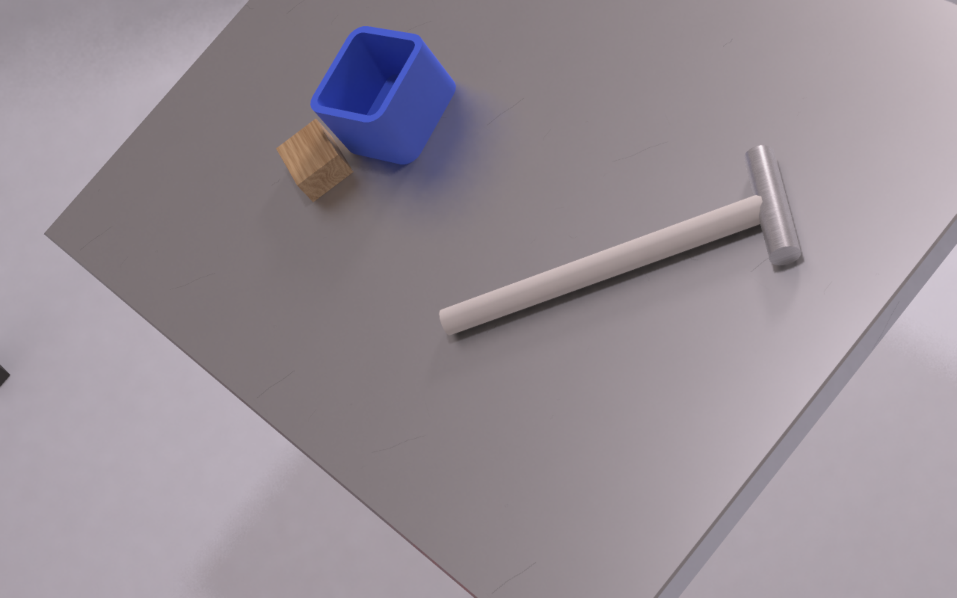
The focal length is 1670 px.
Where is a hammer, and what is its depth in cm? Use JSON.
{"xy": [650, 248], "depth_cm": 144.1}
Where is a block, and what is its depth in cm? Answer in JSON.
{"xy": [314, 160], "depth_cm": 166.9}
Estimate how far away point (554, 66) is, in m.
1.632
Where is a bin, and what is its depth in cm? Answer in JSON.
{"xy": [368, 87], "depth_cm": 170.5}
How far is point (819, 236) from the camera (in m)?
1.398
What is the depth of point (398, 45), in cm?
165.5
